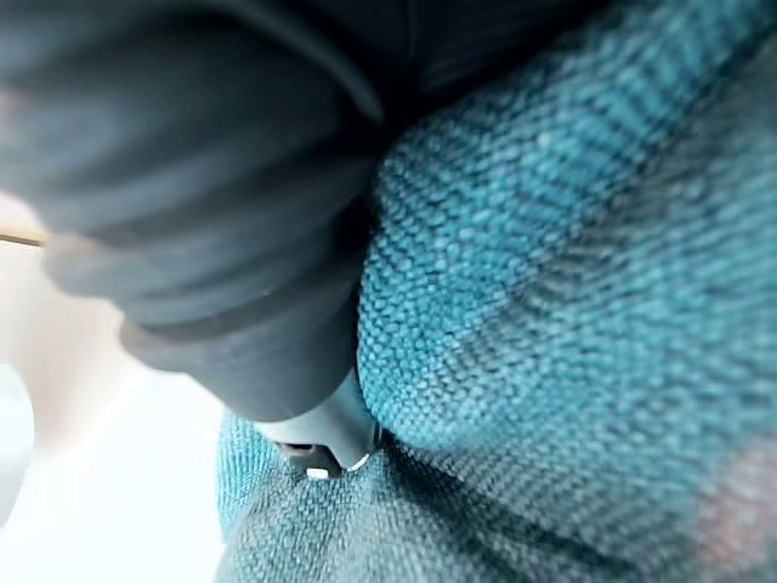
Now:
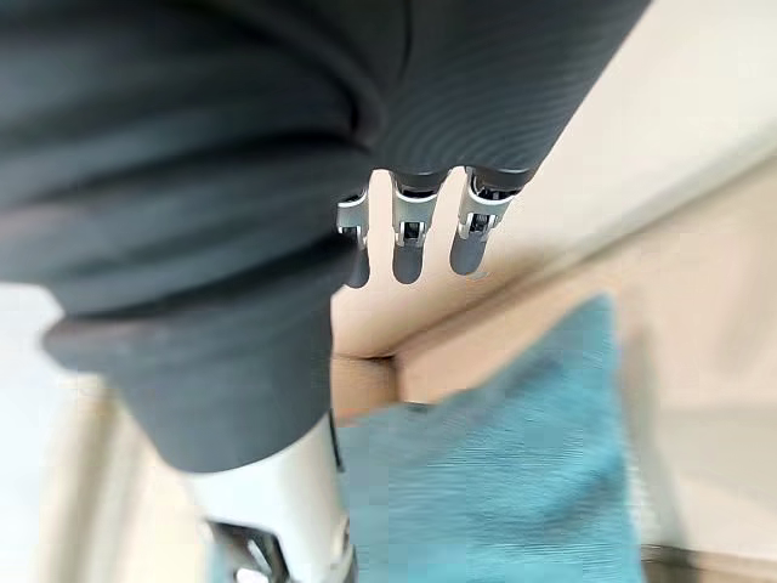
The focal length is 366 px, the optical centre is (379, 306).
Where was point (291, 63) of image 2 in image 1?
on the gripper
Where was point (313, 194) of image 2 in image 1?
on the gripper
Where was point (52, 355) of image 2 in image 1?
on the gripper
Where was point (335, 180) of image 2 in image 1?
on the gripper
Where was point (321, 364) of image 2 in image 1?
on the gripper
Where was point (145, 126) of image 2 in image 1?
on the gripper
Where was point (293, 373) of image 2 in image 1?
on the gripper
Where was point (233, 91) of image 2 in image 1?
on the gripper
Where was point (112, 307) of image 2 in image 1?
on the gripper
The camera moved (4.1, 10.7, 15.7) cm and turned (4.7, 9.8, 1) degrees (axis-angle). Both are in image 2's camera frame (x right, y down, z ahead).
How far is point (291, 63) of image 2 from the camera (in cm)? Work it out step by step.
Match in image 1: it moves with the camera, so can't triangulate
Estimated depth ≈ 4.7 cm
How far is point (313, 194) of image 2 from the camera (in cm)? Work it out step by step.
Match in image 1: it moves with the camera, so can't triangulate
Estimated depth ≈ 5.6 cm
